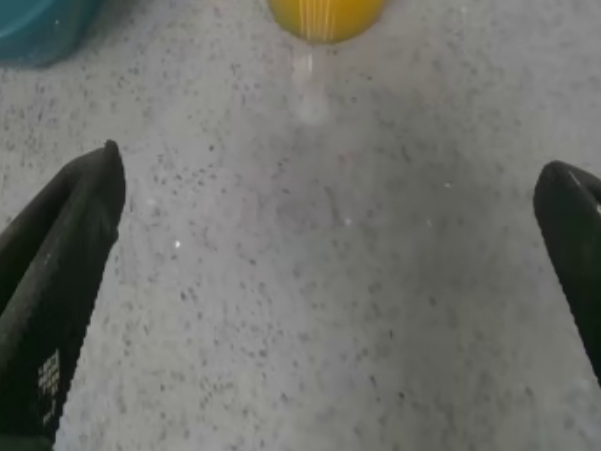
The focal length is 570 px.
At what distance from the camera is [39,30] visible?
255 millimetres

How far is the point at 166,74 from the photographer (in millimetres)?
323

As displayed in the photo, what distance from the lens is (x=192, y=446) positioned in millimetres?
283

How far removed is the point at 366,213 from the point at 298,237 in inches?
1.53

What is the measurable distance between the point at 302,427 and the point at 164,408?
70 mm

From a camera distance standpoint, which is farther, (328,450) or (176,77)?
(176,77)

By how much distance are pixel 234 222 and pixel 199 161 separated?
40mm

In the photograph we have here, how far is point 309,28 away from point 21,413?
0.270 m

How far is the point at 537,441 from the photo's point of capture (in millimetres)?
284

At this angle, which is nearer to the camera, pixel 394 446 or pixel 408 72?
pixel 394 446

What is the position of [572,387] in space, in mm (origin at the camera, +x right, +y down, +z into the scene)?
(135, 80, 289)

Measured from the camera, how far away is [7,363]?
7.3cm

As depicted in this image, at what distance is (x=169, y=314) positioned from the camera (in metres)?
0.296

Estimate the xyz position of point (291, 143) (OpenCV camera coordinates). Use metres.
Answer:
(-0.005, -0.046, 0.314)

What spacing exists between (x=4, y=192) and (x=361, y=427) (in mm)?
229

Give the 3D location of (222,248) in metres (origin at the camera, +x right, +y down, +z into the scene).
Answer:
(-0.042, 0.012, 0.303)

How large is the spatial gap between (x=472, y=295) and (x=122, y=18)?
25.5 cm

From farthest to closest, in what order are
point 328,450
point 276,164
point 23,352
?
point 276,164, point 328,450, point 23,352

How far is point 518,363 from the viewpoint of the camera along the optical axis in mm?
291

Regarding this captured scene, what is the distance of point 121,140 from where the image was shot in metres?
0.314

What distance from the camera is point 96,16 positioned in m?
0.330

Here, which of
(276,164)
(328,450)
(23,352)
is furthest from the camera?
(276,164)

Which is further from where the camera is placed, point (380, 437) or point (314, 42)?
point (314, 42)
